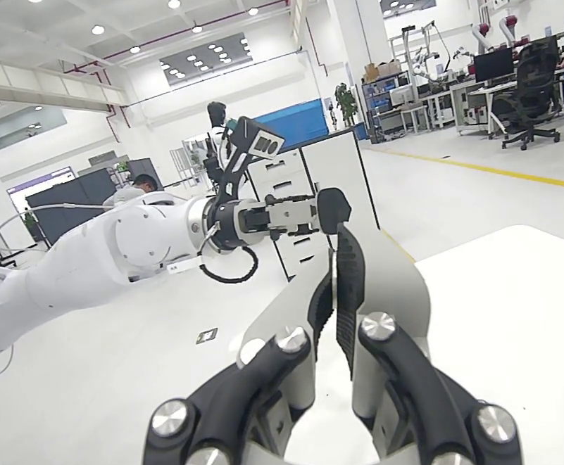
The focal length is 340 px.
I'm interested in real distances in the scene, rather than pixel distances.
pixel [341, 2] ↔ pixel [467, 202] distance: 3.4 metres.
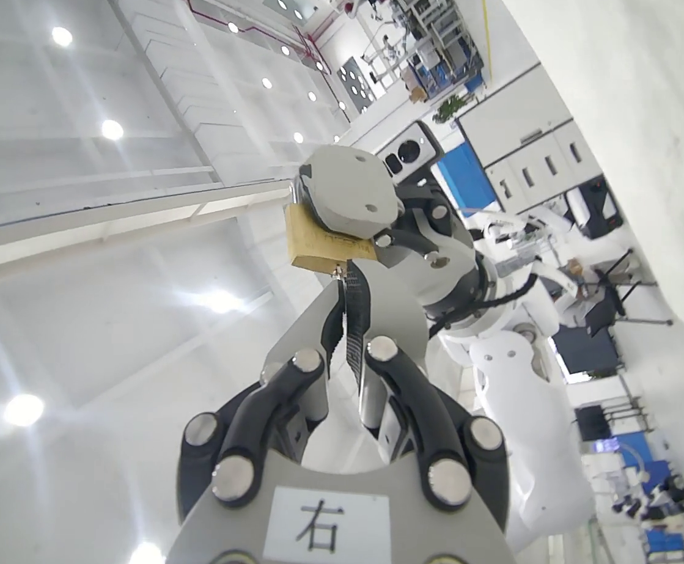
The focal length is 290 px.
pixel [510, 136] ↔ pixel [78, 7] distance: 4.9 metres.
